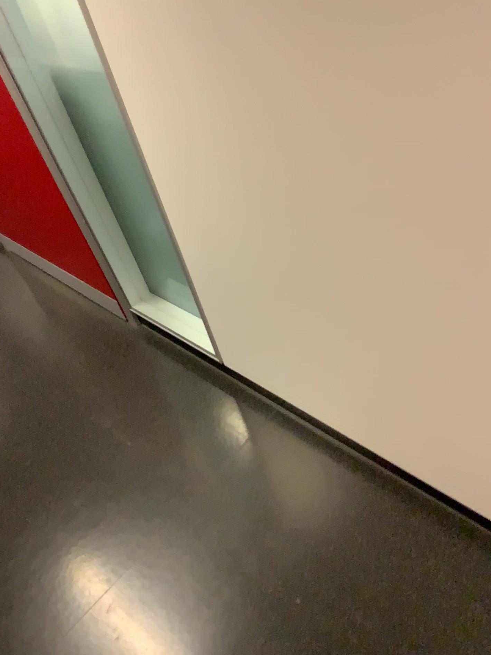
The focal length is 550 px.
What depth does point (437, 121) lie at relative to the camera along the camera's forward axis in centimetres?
62

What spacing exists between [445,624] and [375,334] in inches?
23.6

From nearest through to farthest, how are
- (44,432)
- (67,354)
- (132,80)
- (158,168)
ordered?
(132,80), (158,168), (44,432), (67,354)

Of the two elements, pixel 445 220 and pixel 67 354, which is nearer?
pixel 445 220

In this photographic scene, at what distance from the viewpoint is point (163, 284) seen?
1.71m

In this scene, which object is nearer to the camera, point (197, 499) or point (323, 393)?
point (323, 393)

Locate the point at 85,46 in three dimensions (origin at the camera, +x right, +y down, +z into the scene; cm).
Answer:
(-35, -62, 120)

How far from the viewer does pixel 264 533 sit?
1.29 meters

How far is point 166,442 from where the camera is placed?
1.55 metres

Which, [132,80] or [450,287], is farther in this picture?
[132,80]

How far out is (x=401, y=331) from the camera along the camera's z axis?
3.02ft

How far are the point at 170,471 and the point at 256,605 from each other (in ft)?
1.39

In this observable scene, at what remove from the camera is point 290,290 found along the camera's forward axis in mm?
1080

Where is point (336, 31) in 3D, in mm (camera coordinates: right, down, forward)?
(108, -349, 641)

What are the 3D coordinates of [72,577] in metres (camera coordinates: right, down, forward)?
(-0.42, 0.60, 1.33)

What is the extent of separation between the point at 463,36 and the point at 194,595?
1.17m

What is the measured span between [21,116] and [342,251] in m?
1.05

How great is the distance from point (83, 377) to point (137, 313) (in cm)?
29

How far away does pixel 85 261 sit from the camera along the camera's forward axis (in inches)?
75.7

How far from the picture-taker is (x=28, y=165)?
1.69m

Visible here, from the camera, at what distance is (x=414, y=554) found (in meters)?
1.18

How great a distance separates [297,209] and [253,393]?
79cm

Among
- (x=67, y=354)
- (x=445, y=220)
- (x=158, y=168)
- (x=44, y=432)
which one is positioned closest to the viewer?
(x=445, y=220)
